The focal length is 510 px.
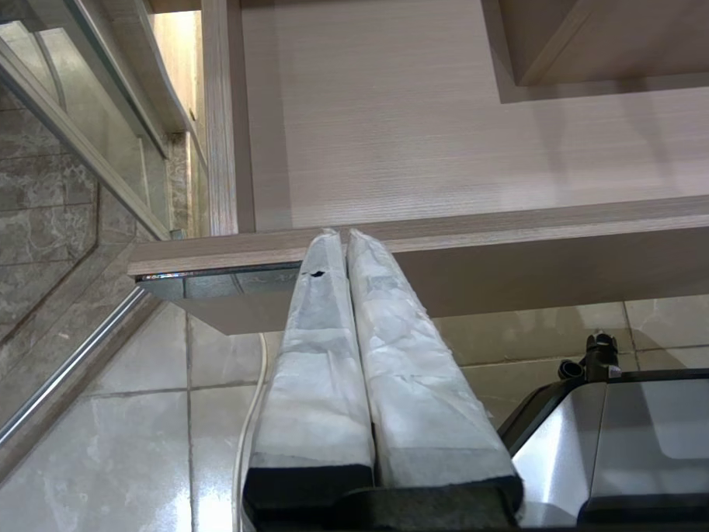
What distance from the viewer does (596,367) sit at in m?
0.428

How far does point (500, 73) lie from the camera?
446mm

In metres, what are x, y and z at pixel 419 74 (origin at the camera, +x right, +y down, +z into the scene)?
(0.052, -0.164, 0.440)

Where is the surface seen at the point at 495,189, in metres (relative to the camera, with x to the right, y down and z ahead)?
(0.109, -0.062, 0.419)

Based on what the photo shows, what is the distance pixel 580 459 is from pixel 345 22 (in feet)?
1.330

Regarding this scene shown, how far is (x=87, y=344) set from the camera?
52.6 centimetres

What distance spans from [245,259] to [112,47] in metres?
0.347

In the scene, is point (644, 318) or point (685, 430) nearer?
point (685, 430)

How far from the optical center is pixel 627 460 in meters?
0.403

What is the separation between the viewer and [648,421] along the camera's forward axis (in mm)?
413

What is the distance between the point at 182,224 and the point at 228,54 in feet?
1.068

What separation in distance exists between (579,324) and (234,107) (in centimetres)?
50.9

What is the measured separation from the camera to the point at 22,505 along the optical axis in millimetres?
497

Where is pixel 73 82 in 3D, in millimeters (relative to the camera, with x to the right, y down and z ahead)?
(-210, -136, 350)

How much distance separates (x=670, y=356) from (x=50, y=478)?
73.3cm

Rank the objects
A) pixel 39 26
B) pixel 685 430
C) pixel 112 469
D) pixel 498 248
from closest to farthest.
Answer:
pixel 498 248 → pixel 39 26 → pixel 685 430 → pixel 112 469

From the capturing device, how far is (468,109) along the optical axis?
43.6 cm

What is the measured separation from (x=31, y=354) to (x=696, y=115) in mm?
688

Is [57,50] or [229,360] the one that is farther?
[229,360]

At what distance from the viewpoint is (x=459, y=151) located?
0.424 metres

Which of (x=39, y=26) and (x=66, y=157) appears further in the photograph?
(x=66, y=157)

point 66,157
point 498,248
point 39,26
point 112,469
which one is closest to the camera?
point 498,248

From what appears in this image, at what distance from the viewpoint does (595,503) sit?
391 millimetres
